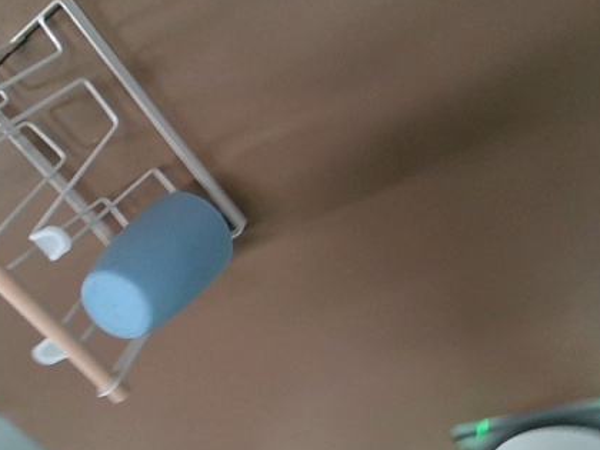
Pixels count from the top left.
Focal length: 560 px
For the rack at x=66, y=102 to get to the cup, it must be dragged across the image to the right.
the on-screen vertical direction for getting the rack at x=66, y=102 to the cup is down
